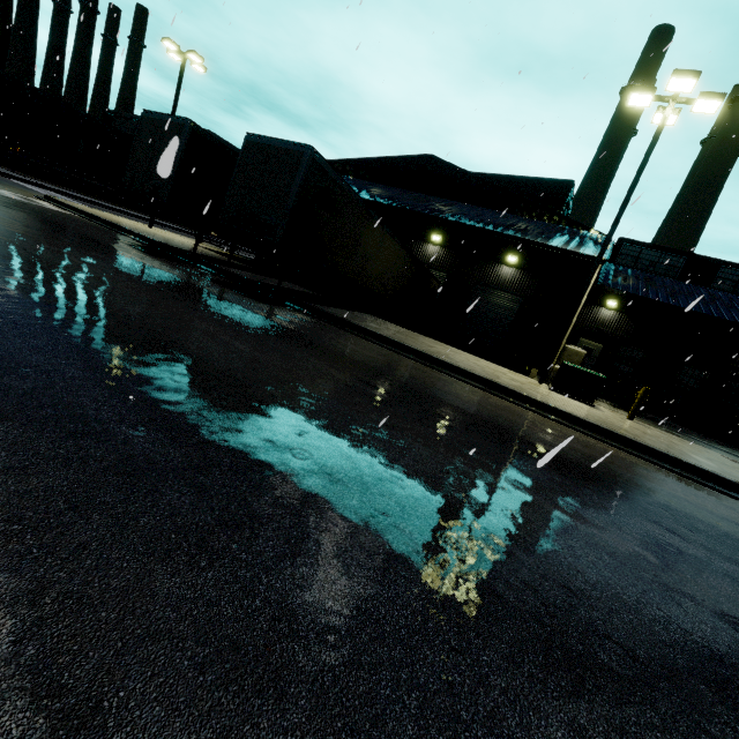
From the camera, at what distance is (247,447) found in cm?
312

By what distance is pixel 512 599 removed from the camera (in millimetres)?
2441

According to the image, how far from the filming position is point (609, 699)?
6.44 feet

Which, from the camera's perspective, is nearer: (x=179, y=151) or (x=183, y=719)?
(x=183, y=719)

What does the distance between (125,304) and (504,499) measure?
20.5 feet

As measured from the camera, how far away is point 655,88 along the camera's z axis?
11453 millimetres

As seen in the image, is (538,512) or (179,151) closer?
(538,512)

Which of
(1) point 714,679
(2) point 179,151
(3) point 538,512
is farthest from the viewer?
(2) point 179,151

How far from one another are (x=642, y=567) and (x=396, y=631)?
2.93m

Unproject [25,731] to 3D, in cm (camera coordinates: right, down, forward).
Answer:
(-105, 111, 113)

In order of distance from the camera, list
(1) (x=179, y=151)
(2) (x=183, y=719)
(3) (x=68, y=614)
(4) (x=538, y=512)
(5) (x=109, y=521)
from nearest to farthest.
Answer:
(2) (x=183, y=719) < (3) (x=68, y=614) < (5) (x=109, y=521) < (4) (x=538, y=512) < (1) (x=179, y=151)

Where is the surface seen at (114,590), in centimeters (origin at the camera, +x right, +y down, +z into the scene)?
(-112, 97, 163)

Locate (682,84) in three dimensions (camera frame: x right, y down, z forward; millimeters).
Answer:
(9107, -8269, 10734)

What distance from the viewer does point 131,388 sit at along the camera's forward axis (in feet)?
11.2

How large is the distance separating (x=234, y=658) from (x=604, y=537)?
379cm

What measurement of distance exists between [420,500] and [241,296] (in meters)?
9.49

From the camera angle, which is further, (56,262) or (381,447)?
(56,262)

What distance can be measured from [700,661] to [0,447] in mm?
4682

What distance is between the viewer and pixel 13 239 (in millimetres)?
7723

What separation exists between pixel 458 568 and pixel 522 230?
18913 mm

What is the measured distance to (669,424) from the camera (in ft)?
58.0

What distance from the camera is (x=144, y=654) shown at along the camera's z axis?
4.71ft

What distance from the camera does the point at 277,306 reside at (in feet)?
37.8
